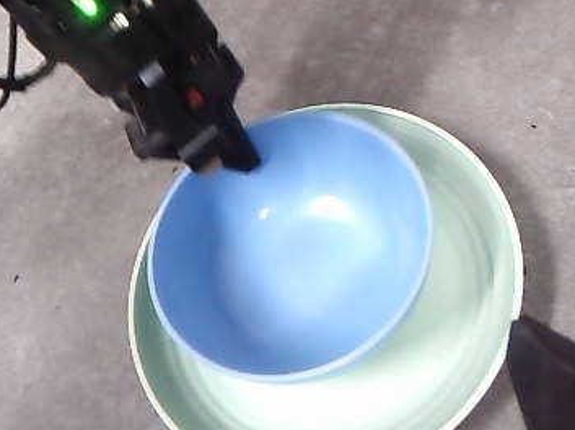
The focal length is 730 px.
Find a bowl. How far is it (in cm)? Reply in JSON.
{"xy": [289, 250], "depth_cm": 38.6}
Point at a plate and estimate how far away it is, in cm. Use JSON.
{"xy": [437, 372], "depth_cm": 33.8}
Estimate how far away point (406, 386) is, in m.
0.34
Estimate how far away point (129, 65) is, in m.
0.30
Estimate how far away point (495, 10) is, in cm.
43.4
